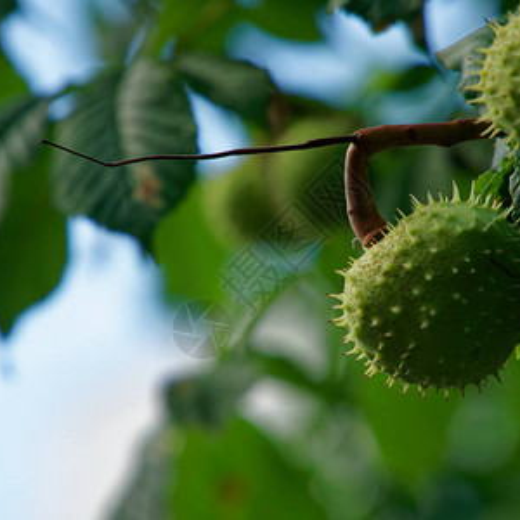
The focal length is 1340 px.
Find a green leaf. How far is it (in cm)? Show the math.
Location: (123, 136)
Opposite edges: (104, 224), (151, 61)
Size in the image = sqrt((151 - 104)^2 + (224 - 61)^2) = 170 px
True size ≈ 5.4 cm
Depth = focal length * true size / size in the image = 1340 * 5.4 / 170 = 42.6 cm
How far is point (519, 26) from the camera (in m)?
0.326
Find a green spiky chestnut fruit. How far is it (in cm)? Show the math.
Location: (441, 295)
Opposite edges: (368, 368), (512, 224)
Size in the image = sqrt((512 - 368)^2 + (368 - 224)^2) = 204 px
True size ≈ 5.1 cm
Depth = focal length * true size / size in the image = 1340 * 5.1 / 204 = 33.5 cm
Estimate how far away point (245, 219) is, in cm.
52.4
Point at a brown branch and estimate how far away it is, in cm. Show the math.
Location: (352, 162)
Opposite edges: (44, 144), (487, 130)
Size in the image = sqrt((487 - 44)^2 + (144 - 130)^2) = 443 px
True size ≈ 11.4 cm
Depth = focal length * true size / size in the image = 1340 * 11.4 / 443 = 34.5 cm
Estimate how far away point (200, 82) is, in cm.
45.9
